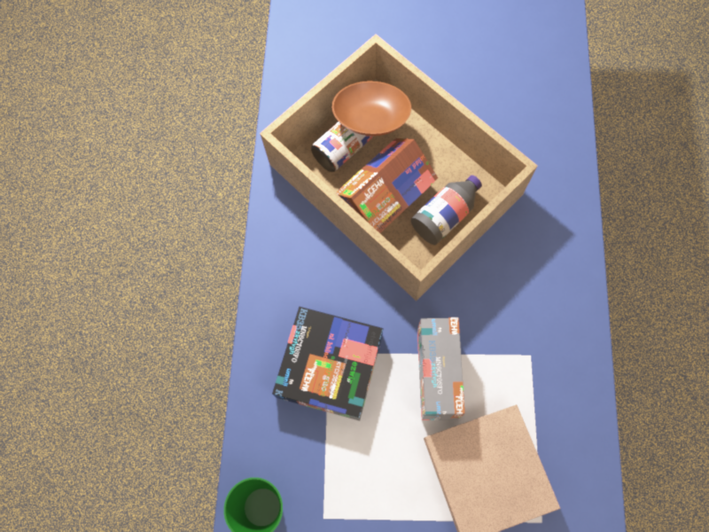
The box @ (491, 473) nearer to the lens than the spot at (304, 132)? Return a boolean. true
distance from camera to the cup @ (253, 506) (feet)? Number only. 3.6
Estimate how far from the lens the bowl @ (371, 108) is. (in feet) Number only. 4.2
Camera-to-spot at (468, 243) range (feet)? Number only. 3.9
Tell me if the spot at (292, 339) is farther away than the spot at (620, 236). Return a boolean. false
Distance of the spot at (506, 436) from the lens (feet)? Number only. 3.6
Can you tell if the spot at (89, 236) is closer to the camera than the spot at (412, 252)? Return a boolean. false
